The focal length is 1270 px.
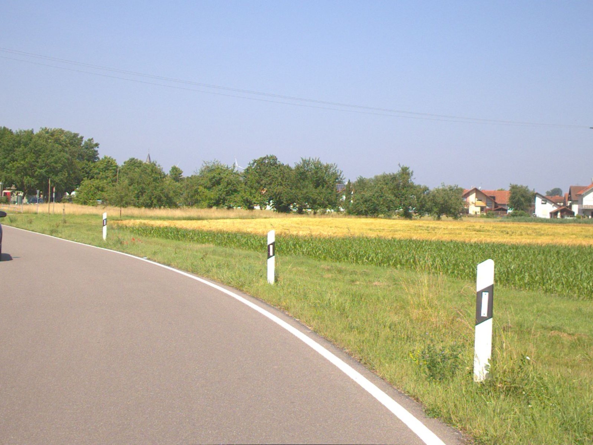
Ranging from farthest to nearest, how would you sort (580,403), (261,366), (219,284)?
(219,284) → (261,366) → (580,403)

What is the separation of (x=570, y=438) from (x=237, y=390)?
3.22 metres

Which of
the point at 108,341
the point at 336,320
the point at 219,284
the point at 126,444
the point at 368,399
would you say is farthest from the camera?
the point at 219,284

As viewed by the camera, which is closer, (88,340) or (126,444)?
(126,444)

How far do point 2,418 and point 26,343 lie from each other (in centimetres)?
501

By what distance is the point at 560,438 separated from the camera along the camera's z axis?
7778 millimetres

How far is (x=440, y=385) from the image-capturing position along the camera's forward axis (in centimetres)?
998

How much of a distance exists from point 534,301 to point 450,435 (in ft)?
72.2

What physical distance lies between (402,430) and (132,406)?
85.3 inches

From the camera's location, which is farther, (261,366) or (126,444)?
(261,366)

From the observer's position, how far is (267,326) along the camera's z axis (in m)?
15.7

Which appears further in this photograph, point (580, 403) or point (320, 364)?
point (320, 364)

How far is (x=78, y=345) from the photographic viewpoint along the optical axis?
44.5 feet

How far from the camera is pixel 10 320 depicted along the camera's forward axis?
1652 centimetres

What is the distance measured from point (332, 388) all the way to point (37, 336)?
546cm

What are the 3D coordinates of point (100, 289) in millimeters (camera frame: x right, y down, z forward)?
(-3441, 1163, 22301)

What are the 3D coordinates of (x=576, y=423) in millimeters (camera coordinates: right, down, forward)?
(1803, 1282, 8182)

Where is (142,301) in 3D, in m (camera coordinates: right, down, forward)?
(-2.38, 1.21, 19.64)

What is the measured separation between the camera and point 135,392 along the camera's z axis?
33.4 feet

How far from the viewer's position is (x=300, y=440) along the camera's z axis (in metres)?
8.06

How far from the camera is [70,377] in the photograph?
11107 millimetres

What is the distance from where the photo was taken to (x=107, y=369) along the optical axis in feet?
38.1

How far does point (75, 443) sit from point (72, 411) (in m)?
1.39
